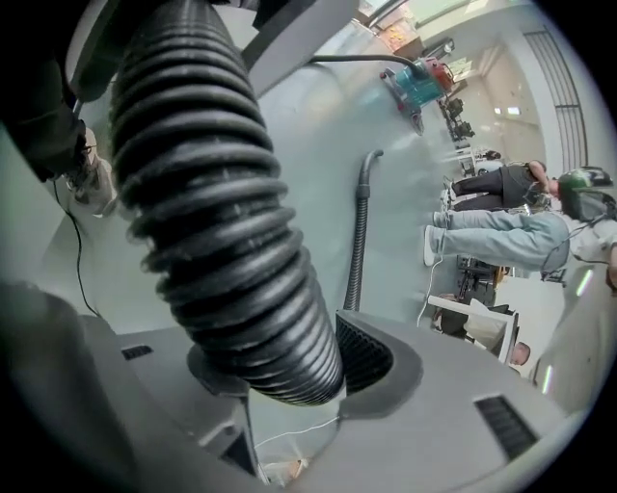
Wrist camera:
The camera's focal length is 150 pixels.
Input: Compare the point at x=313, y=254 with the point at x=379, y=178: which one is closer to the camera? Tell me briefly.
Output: Looks like the point at x=313, y=254.
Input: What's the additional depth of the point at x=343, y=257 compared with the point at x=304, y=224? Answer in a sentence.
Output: The point at x=343, y=257 is 78 mm farther back.
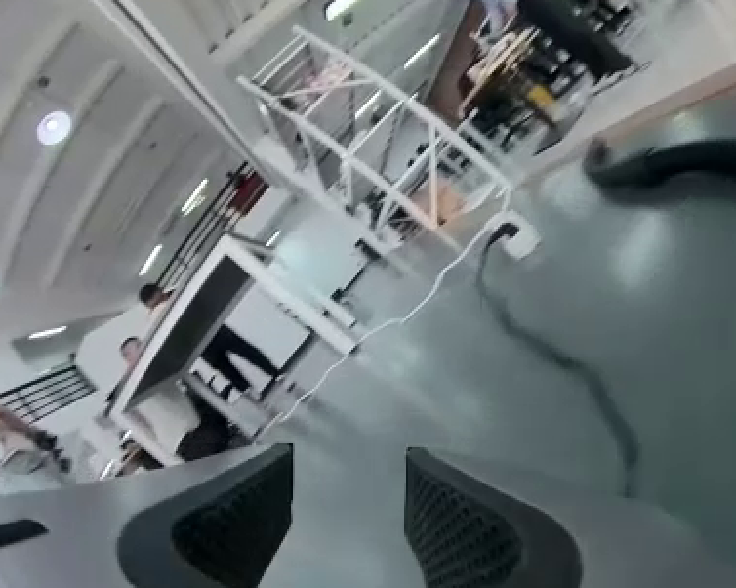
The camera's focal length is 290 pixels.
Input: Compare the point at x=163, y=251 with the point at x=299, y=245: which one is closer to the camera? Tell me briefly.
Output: Looks like the point at x=299, y=245.
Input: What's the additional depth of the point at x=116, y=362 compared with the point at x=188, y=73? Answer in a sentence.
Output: The point at x=116, y=362 is 2514 mm farther back.
